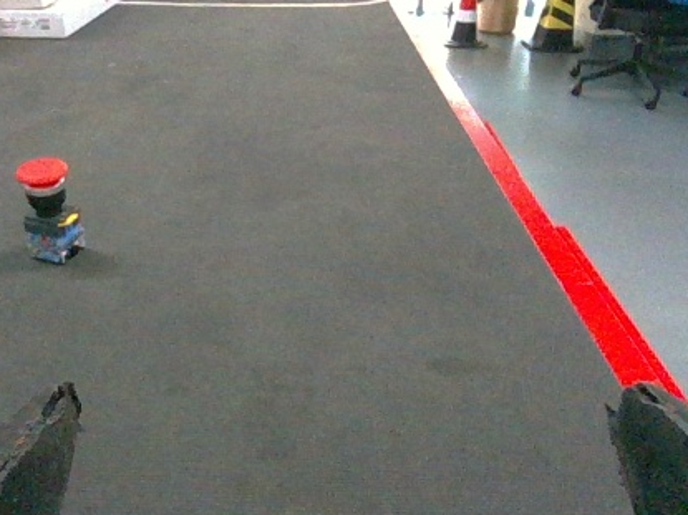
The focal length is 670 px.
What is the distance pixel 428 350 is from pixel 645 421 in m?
0.362

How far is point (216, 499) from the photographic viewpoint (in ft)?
1.123

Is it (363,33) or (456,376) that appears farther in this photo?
(363,33)

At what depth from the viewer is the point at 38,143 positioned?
29.26 inches

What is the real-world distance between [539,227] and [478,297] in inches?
5.73

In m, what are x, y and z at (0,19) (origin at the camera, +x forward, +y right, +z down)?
(1.109, -0.599, -0.418)

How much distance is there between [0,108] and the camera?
82.9cm

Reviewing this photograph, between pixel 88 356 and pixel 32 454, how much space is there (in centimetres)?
37.3

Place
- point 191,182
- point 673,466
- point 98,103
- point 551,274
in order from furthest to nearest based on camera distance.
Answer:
point 98,103 → point 191,182 → point 551,274 → point 673,466

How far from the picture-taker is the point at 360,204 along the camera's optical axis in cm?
65.0

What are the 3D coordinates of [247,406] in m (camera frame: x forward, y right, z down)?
(0.400, -0.058, 0.090)

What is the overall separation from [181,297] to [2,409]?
151 millimetres

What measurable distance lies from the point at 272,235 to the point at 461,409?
24.4cm

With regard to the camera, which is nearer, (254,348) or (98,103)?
(254,348)

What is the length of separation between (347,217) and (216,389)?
25.8cm

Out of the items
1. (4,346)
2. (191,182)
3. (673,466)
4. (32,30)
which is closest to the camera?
(673,466)

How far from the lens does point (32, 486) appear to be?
8.1 cm

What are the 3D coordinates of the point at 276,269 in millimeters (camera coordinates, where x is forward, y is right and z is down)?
(536, -55, 9)

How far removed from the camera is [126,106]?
857 millimetres

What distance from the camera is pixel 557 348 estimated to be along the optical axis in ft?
1.543

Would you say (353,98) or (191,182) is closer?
(191,182)

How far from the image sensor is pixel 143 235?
567mm

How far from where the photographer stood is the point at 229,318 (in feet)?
1.555
